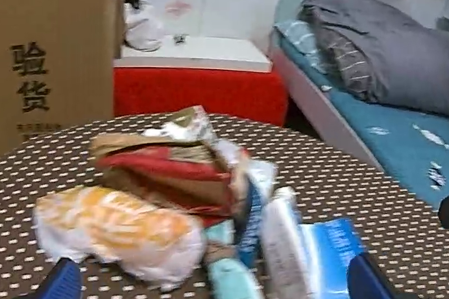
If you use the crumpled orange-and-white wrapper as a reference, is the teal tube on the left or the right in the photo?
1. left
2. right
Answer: 2. right
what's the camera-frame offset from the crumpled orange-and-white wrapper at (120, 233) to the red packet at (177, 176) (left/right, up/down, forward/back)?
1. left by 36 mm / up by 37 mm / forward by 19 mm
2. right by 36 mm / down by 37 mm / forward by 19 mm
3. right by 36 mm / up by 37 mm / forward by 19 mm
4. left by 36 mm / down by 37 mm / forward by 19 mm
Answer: 3. right by 36 mm / up by 37 mm / forward by 19 mm
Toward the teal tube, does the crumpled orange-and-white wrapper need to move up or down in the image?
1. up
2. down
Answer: 2. down
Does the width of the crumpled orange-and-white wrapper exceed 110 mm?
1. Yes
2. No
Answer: 2. No
